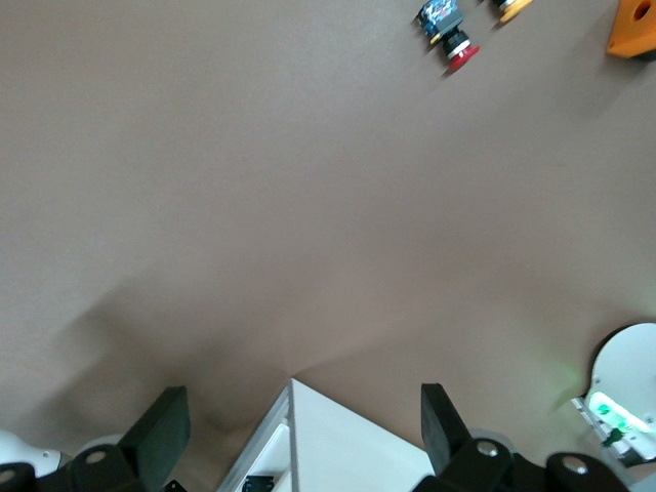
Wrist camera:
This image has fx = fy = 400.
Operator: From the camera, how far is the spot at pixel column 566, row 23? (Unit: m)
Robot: About 0.488 m.
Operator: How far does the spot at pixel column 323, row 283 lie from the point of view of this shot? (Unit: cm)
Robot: About 51.5 cm.
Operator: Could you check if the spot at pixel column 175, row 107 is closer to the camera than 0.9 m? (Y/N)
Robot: Y.
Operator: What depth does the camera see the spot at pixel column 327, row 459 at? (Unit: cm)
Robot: About 39.6 cm.
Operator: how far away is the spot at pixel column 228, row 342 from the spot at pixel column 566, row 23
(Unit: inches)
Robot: About 23.1 in.
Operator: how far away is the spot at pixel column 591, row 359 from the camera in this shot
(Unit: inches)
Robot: About 23.1 in.
